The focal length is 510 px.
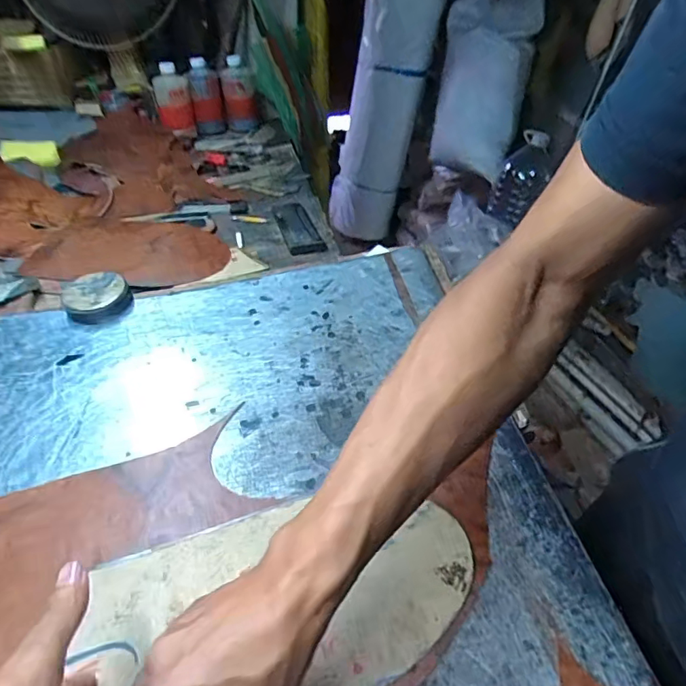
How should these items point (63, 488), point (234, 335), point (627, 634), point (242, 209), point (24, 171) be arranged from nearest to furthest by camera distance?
point (627, 634) < point (63, 488) < point (234, 335) < point (242, 209) < point (24, 171)

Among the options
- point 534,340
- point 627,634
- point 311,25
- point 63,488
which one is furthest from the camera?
point 311,25

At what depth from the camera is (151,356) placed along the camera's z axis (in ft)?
1.879

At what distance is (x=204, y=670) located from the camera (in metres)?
0.254

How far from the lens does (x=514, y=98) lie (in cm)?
187.2

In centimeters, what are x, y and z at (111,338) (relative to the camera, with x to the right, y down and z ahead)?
(-27.1, -0.5, 60.1)

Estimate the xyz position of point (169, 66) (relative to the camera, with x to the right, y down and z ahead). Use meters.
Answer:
(-0.359, -0.571, 1.061)

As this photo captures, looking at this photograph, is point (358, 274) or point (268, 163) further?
point (268, 163)

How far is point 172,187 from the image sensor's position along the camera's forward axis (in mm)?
947

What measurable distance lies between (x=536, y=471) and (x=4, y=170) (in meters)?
1.069

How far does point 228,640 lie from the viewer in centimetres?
26.1

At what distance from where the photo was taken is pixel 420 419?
0.973ft

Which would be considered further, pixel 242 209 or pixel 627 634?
pixel 242 209

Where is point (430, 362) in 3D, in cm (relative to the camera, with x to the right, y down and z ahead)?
(5.3, 1.2, 31.0)

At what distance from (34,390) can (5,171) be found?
25.52 inches

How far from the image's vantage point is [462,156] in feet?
6.356

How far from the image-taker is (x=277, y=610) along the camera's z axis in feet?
0.872

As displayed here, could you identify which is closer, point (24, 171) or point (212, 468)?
point (212, 468)

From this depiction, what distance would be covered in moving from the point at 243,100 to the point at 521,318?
1.075m

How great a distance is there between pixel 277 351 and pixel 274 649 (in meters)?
0.348

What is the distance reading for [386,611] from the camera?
0.363 metres

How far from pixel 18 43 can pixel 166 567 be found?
1066 mm

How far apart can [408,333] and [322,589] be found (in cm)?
35.0
